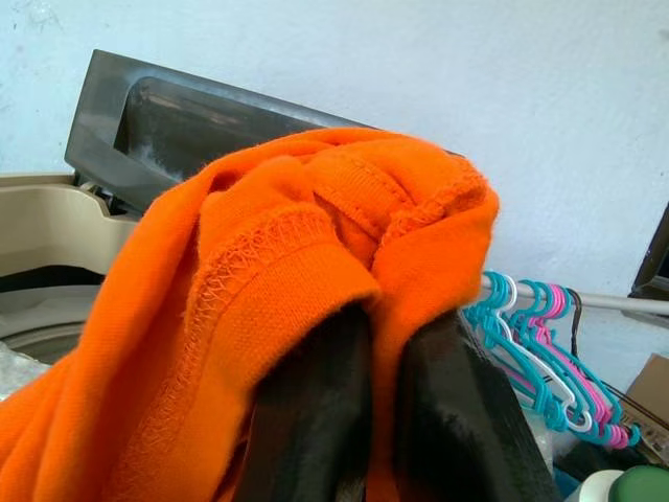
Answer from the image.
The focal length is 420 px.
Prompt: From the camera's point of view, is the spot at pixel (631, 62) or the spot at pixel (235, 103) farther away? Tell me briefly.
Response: The spot at pixel (631, 62) sits farther back.

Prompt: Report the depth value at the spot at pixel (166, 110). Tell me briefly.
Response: 48 centimeters, roughly.

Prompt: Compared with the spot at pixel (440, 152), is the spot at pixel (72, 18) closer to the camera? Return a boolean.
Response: false

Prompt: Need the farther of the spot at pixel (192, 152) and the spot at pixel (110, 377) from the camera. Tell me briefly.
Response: It would be the spot at pixel (192, 152).

